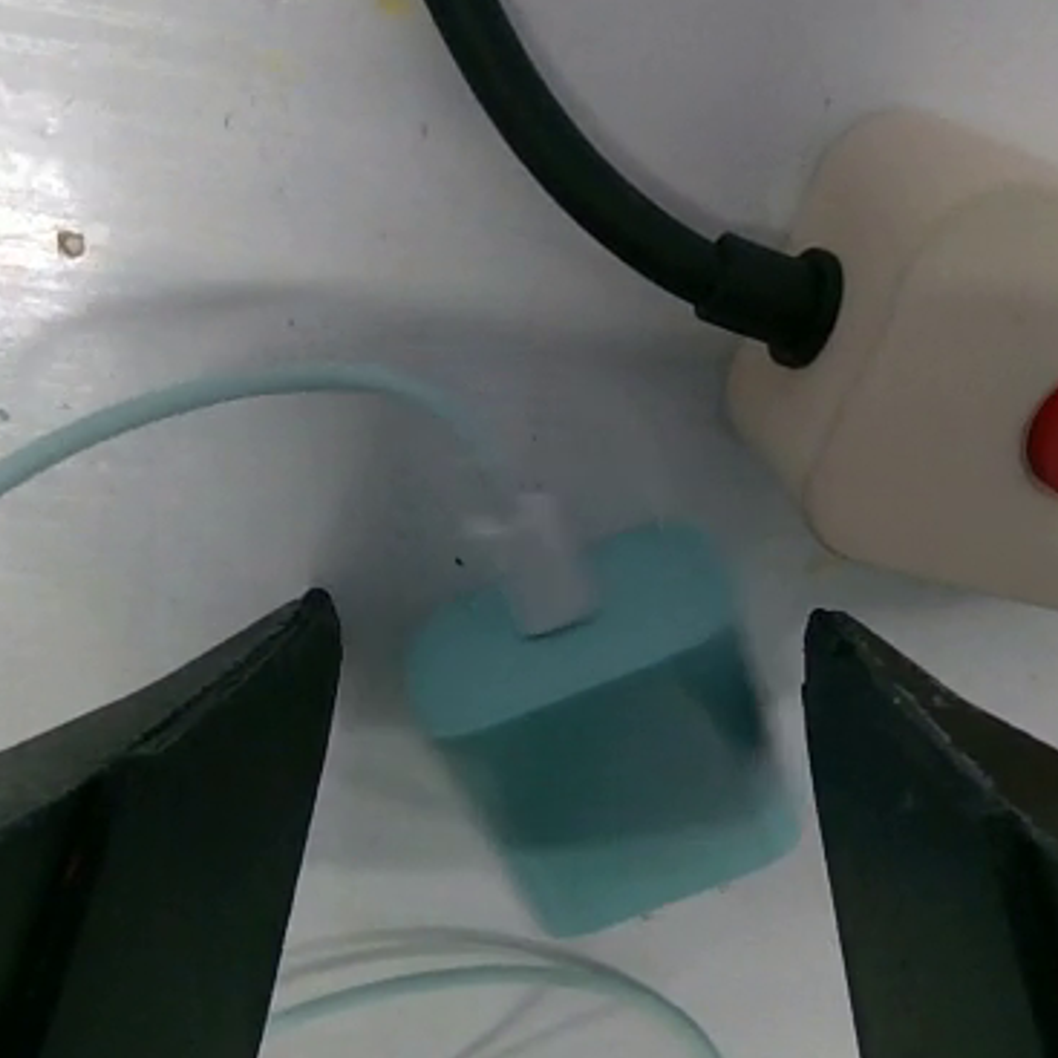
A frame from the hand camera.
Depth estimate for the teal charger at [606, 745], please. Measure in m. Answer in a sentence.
In this image, the depth of the teal charger at [606, 745] is roughly 0.14 m.
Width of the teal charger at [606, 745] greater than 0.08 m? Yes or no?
No
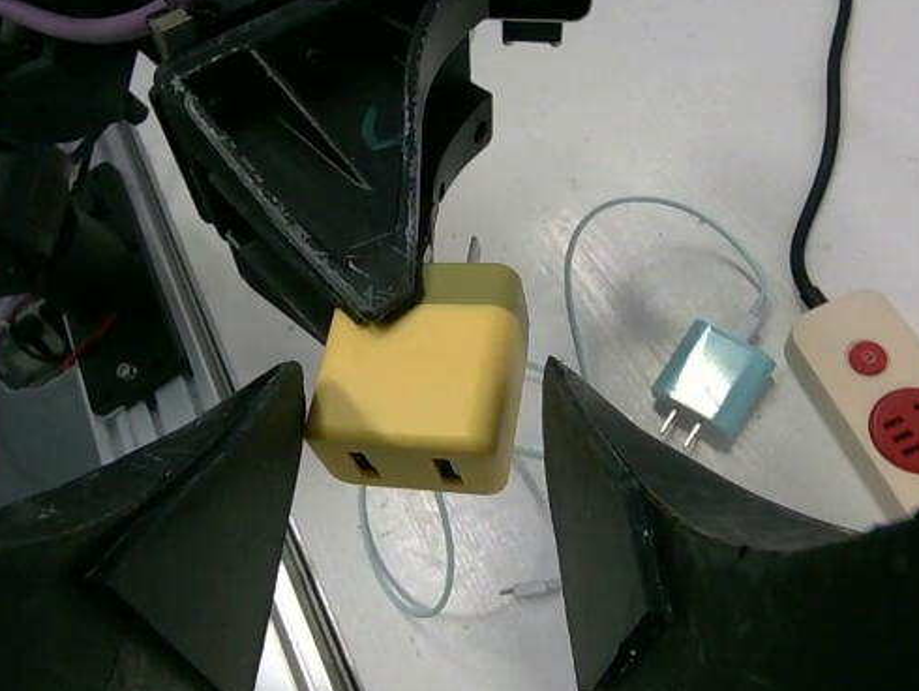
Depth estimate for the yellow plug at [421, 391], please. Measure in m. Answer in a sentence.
In this image, the depth of the yellow plug at [421, 391] is roughly 0.15 m.
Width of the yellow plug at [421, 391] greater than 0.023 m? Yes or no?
Yes
